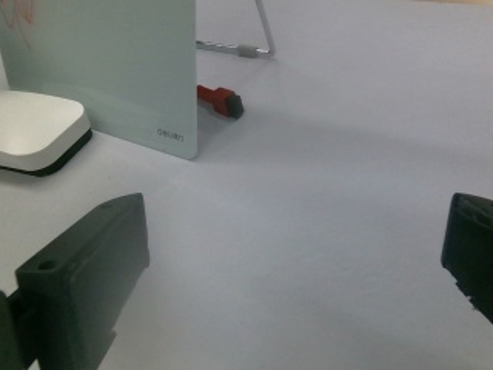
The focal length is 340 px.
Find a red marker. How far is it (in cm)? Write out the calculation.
Pixel: (219, 100)
Opposite edges: (216, 112), (223, 88)
Apparent size = √((223 - 216)² + (112 - 88)²) = 25 px
True size ≈ 1.8 cm
Depth = focal length · true size / apparent size = 340 · 1.8 / 25 = 24.5 cm
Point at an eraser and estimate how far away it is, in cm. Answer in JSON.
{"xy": [13, 127], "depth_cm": 22.2}
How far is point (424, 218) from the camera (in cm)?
16.8
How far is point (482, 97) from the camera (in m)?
0.232
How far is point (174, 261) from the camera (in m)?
0.165
